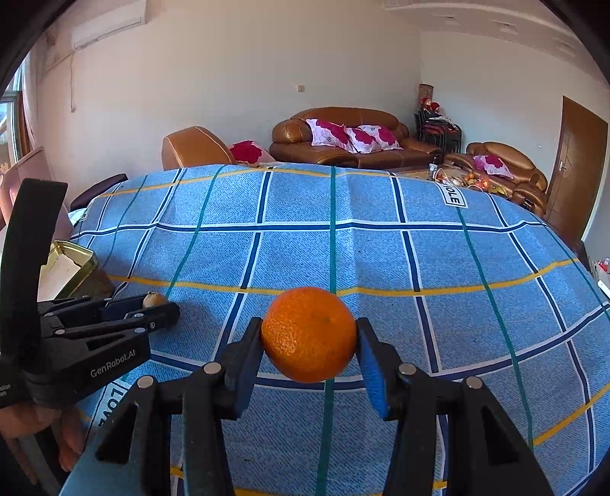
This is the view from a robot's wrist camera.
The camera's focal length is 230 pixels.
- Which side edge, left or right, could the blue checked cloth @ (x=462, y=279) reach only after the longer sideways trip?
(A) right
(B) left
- (B)
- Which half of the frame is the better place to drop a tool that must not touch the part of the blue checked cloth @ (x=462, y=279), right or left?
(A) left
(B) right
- (A)
